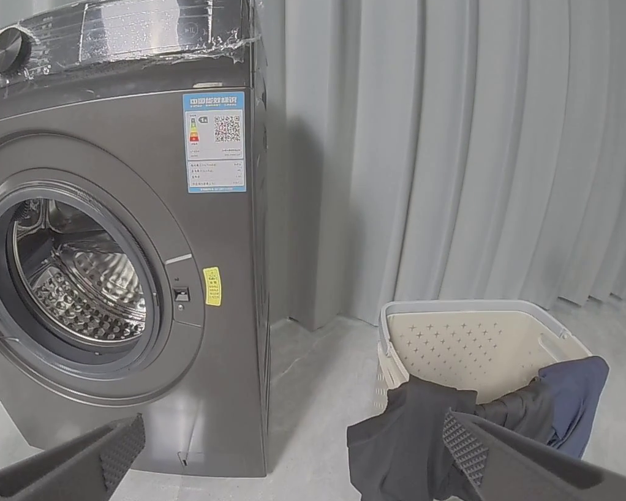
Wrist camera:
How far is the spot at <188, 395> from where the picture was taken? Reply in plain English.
Measured from the camera, the spot at <188, 395> is 0.457 m away.
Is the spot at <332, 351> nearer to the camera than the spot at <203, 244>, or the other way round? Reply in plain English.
Between the spot at <203, 244> and the spot at <332, 351>, the one that comes first in depth is the spot at <203, 244>.
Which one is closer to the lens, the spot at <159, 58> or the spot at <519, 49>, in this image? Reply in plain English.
Looking at the spot at <159, 58> and the spot at <519, 49>, the camera sits closer to the spot at <159, 58>.
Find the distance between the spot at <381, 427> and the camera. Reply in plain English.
From the viewpoint of this photo, the spot at <381, 427> is 0.414 m away.
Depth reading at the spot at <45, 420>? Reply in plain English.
The spot at <45, 420> sits 0.471 m from the camera.
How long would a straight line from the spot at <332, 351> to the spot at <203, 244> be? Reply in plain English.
As the crow flies, the spot at <332, 351> to the spot at <203, 244> is 0.744 m.
